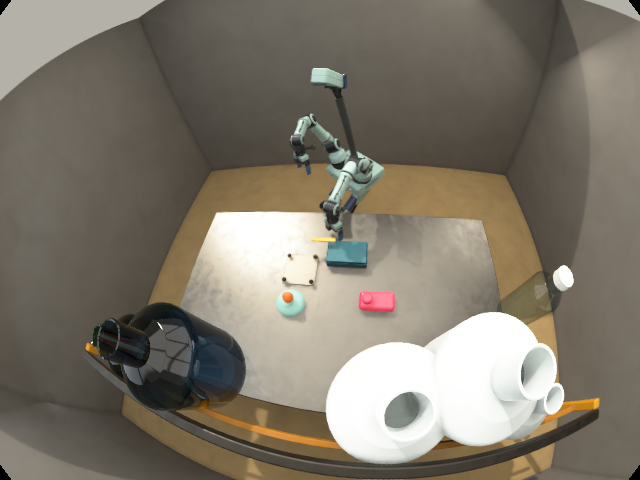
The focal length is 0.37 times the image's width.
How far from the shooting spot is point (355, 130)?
2.51 m

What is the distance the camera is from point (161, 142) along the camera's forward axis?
2226 mm

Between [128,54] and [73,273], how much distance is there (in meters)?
2.28

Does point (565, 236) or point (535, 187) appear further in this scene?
point (535, 187)

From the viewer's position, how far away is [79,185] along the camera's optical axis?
1.26 meters

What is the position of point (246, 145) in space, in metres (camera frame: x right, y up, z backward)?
(-0.983, 1.264, -2.875)

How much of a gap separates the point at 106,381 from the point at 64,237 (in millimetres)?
1484

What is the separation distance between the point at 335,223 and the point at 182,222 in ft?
8.13

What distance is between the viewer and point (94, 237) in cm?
147.9

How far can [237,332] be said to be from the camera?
1135mm

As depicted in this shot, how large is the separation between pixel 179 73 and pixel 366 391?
3303 millimetres

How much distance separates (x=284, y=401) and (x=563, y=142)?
3.08 metres

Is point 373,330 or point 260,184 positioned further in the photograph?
point 260,184

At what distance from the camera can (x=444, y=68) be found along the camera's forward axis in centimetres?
165.8

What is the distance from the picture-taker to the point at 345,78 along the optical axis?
1099 mm

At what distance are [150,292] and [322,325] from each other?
2.29 metres

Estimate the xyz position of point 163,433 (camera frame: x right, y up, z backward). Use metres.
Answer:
(-1.497, -1.851, -1.345)

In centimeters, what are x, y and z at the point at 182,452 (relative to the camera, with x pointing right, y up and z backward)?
(-125.2, -193.6, -124.9)

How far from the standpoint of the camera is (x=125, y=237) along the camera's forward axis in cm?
187.0

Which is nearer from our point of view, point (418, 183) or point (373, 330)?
point (373, 330)

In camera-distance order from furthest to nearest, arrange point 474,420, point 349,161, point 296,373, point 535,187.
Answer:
point 535,187, point 349,161, point 296,373, point 474,420

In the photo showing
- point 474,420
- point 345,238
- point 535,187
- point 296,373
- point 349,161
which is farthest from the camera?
point 535,187

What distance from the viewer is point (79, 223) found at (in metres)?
1.30
